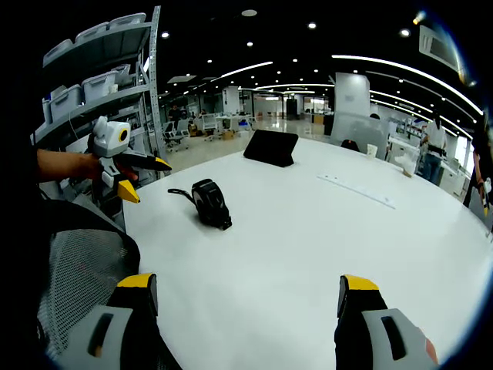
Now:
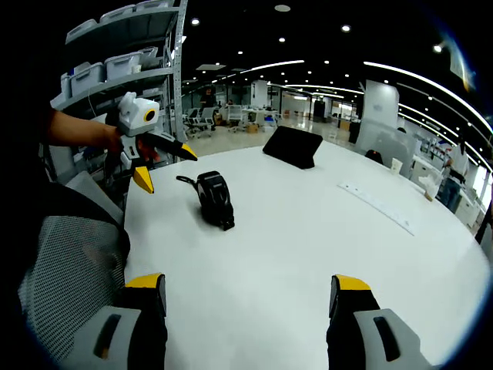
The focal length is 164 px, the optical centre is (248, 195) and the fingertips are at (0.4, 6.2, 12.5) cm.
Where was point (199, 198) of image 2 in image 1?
[196, 205]
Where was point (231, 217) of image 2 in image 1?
[228, 217]
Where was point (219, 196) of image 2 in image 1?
[216, 200]
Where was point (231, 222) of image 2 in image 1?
[229, 221]
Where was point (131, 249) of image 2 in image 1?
[141, 258]
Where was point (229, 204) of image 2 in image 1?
[225, 206]
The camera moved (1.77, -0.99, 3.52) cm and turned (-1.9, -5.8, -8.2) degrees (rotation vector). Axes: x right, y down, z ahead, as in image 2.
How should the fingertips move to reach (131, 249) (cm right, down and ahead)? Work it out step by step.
Match in image 1: (141, 258)
Lens distortion: too large to triangulate
Depth by eye ≈ 22.8 cm
Right of the camera ≈ -21.0 cm
Down from the camera ≈ 9.6 cm
From the fingertips = (right, down, depth) - fingertips = (-21.0, 9.6, 22.8) - (0.4, 6.2, 12.5) = (-21.4, 3.4, 10.3) cm
If I closed now, would that point be between the fingertips? no
